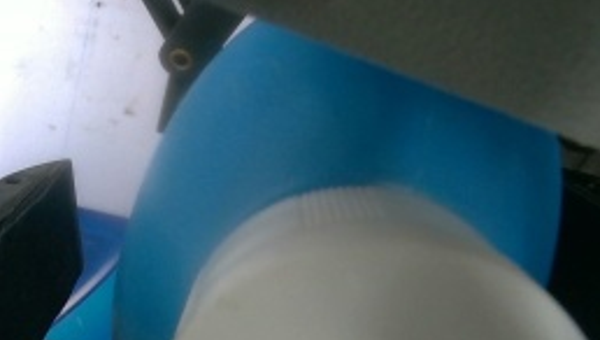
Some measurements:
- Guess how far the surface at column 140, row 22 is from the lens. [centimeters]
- Relative to the camera, the surface at column 140, row 22 sits at a depth of 33 centimeters.
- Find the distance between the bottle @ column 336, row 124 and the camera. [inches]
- The z-distance from the camera to the bottle @ column 336, row 124 is 3 inches.
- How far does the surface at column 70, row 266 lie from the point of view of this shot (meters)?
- The surface at column 70, row 266 sits 0.09 meters from the camera.
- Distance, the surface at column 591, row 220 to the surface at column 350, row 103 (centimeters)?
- In the real scene, the surface at column 591, row 220 and the surface at column 350, row 103 are separated by 4 centimeters, point to point.
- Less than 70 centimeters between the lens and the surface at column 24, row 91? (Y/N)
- Y
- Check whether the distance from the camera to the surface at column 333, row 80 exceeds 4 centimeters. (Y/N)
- Y
